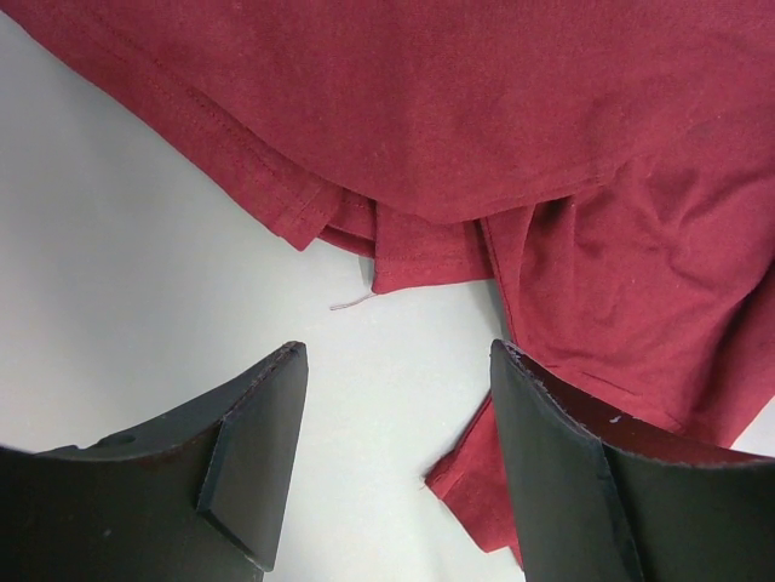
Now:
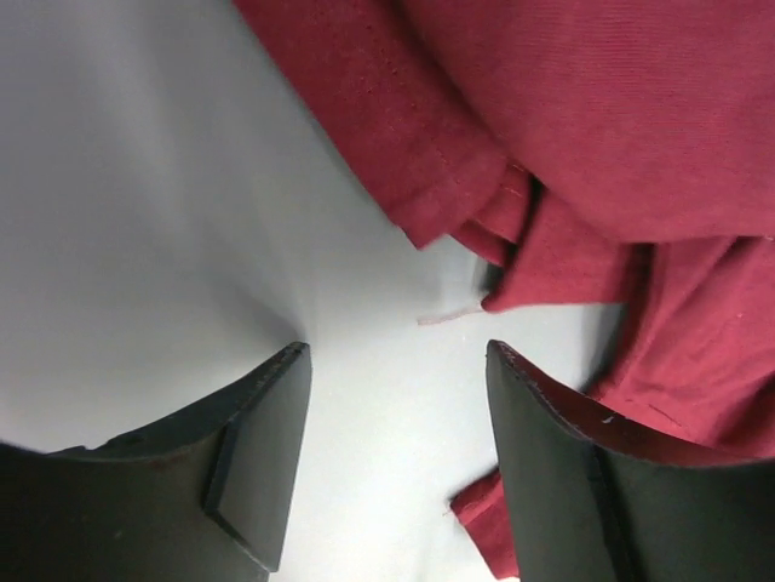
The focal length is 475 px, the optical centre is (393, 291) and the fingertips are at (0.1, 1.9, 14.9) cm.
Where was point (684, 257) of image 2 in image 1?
[503, 229]
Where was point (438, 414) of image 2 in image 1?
[380, 388]
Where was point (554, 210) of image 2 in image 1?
[389, 212]
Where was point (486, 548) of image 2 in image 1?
[467, 522]
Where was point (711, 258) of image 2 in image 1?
[524, 227]
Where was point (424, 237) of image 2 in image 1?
[301, 242]
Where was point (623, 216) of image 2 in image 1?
[424, 205]
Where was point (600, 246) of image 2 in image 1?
[445, 234]
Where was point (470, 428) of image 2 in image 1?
[415, 402]
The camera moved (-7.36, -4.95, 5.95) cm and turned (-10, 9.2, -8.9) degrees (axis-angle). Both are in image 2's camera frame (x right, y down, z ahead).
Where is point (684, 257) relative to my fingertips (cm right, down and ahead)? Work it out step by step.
In image 1: (503, 229)
Lens distortion: small
Corrected for the turn = (503, 229) rotated by (10, -9.2, 8.9) degrees = (442, 157)
Shift in x = 442 − 684 = -242 px
Pixels from centre = 442 − 393 = 49 px
Depth = (focal length × move right − pixels from centre × move ahead) ÷ shift = (475 × (-7.36) − 49 × 5.95) ÷ (-242) = (-3496 − 291.55) ÷ (-242) = -3787.55 ÷ (-242) = 15.7 cm
Right of the camera = (x − centre x) × depth ÷ focal length = (684 − 393) × 15.7 ÷ 475 = 9.6 cm
Down from the camera = (y − centre y) × depth ÷ focal length = (257 − 291) × 15.7 ÷ 475 = -1.1 cm
Offset = (right, down, depth) − fingertips = (9.6, -1.1, 15.7) − (0.1, 1.9, 14.9) = (9.5, -3.0, 0.8) cm
Would the fingertips close on that exact spot? no
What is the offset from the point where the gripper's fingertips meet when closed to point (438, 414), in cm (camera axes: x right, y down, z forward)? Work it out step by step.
In image 1: (380, 388)
Lens distortion: small
Corrected for the turn = (380, 388) rotated by (10, -9.2, 8.9) degrees = (295, 296)
Shift in x = 295 − 438 = -143 px
Pixels from centre = 295 − 393 = -98 px
Depth = (focal length × move right − pixels from centre × move ahead) ÷ shift = (475 × (-7.36) − (-98) × 5.95) ÷ (-143) = (-3496 − (-583.1)) ÷ (-143) = -2912.9 ÷ (-143) = 20.4 cm
Right of the camera = (x − centre x) × depth ÷ focal length = (438 − 393) × 20.4 ÷ 475 = 1.9 cm
Down from the camera = (y − centre y) × depth ÷ focal length = (414 − 291) × 20.4 ÷ 475 = 5.3 cm
Offset = (right, down, depth) − fingertips = (1.9, 5.3, 20.4) − (0.1, 1.9, 14.9) = (1.8, 3.4, 5.5) cm
Would the fingertips close on that exact spot? no
